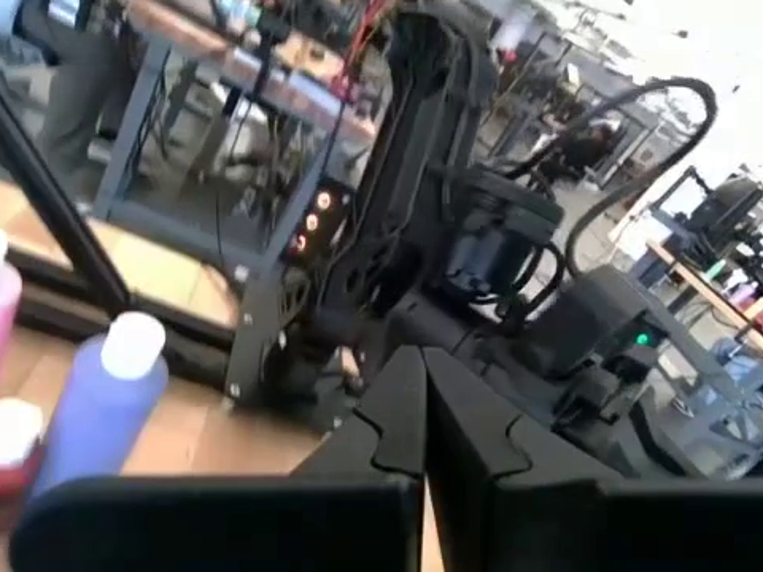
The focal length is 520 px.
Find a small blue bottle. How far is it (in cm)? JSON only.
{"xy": [118, 375], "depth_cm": 27.3}
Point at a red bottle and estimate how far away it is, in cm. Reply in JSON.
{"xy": [2, 466], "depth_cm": 26.8}
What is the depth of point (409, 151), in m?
0.392
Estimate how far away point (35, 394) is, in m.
0.391
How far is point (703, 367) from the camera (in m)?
3.037
